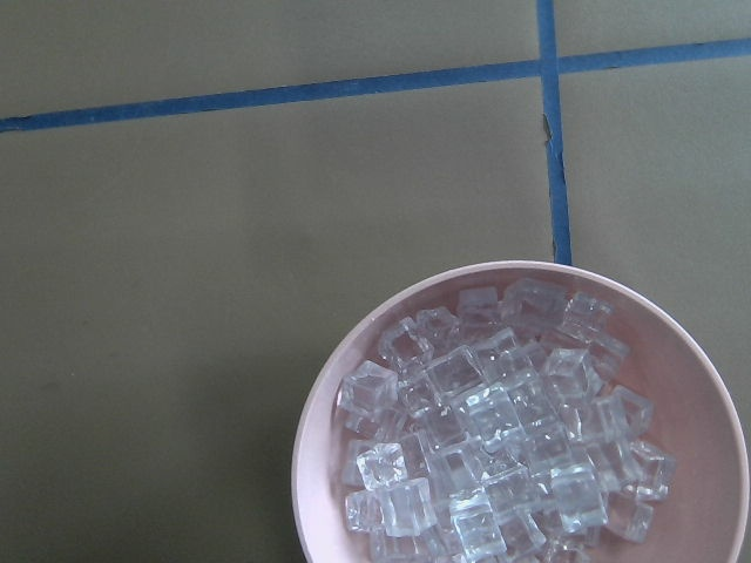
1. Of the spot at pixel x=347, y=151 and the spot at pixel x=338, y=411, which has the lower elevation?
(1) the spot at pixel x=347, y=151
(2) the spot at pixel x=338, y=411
1
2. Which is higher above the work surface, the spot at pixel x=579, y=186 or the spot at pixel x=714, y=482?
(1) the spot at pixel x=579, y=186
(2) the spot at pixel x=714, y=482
2
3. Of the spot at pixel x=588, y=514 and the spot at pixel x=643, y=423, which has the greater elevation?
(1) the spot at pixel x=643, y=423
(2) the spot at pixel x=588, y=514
2
